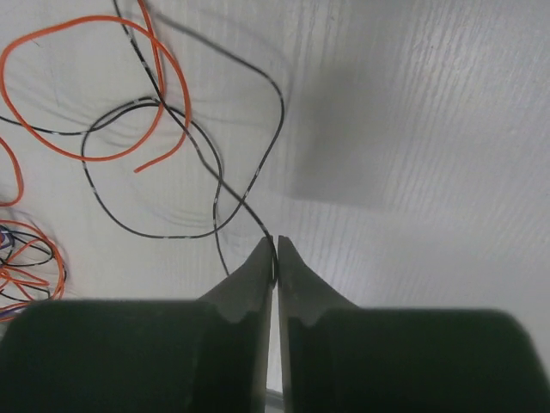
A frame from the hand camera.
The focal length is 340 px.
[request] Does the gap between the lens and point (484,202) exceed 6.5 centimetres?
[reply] Yes.
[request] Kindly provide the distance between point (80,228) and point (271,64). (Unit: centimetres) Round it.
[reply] ~17 centimetres.
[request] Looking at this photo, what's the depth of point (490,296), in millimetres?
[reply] ~185 millimetres.
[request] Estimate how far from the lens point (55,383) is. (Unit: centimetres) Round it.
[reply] ~3 centimetres.
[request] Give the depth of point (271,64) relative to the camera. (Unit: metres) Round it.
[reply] ~0.15 metres.
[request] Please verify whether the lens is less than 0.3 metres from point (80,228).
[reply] Yes.
